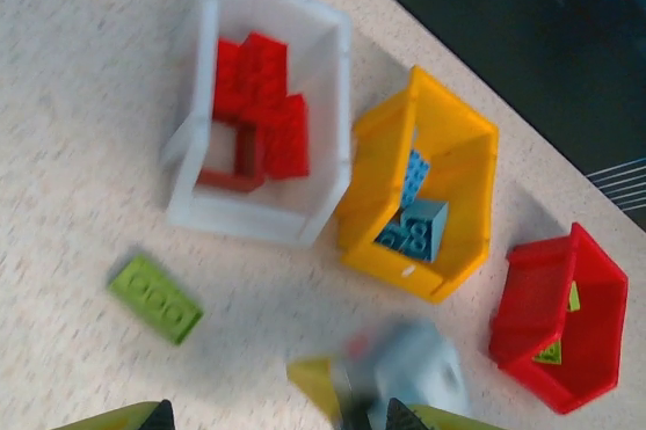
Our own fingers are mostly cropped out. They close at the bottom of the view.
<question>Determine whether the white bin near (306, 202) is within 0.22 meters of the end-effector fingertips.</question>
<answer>no</answer>
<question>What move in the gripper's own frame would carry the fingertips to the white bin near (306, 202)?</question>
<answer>right 0.019 meters, down 0.049 meters and forward 0.273 meters</answer>
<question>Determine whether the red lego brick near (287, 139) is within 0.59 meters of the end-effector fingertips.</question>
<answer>yes</answer>
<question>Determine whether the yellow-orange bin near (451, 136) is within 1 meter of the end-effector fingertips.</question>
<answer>yes</answer>
